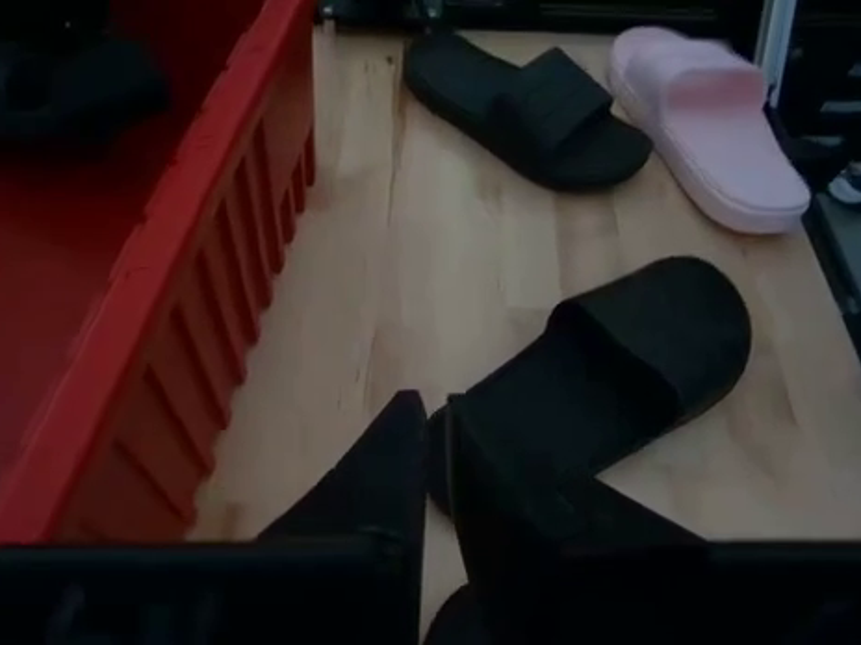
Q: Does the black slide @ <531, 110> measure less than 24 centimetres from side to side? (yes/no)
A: yes
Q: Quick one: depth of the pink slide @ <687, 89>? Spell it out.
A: fifty-one centimetres
